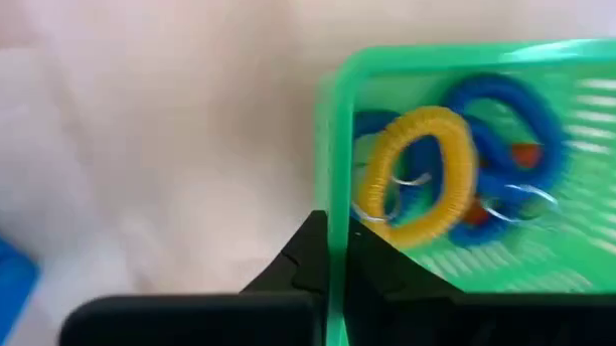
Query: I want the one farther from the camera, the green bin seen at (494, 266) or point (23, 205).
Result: the green bin seen at (494, 266)
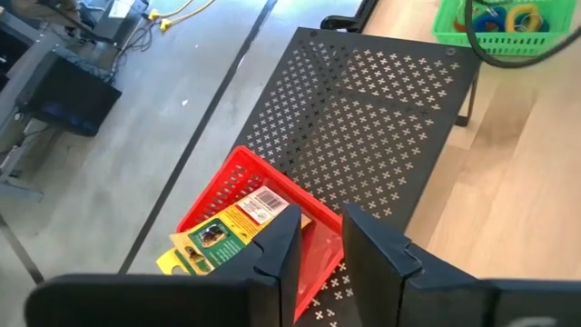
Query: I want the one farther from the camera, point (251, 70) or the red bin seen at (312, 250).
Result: point (251, 70)
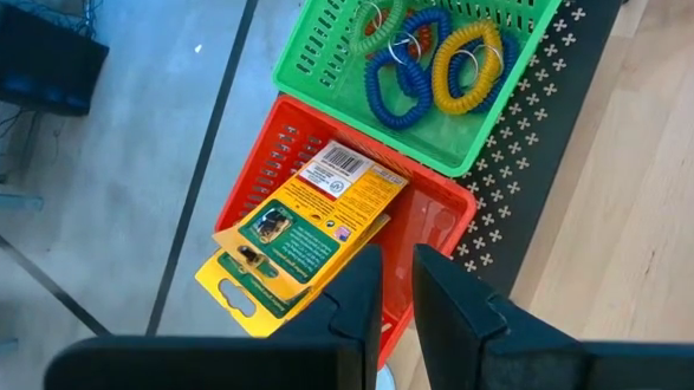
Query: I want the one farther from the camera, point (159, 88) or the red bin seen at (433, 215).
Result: point (159, 88)
